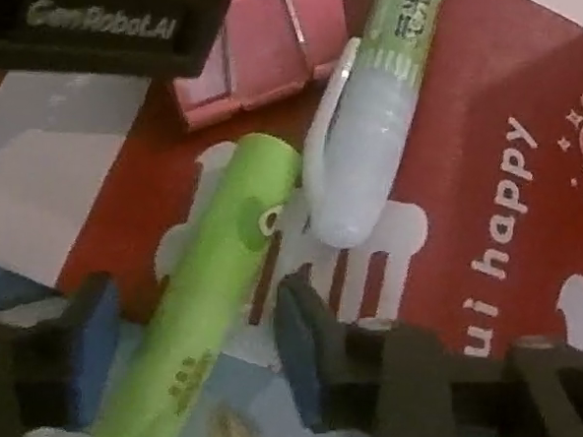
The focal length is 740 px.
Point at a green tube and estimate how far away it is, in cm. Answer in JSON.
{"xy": [147, 408], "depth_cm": 14.4}
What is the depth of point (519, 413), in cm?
7.7
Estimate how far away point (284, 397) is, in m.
0.16
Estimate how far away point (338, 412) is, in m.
0.09
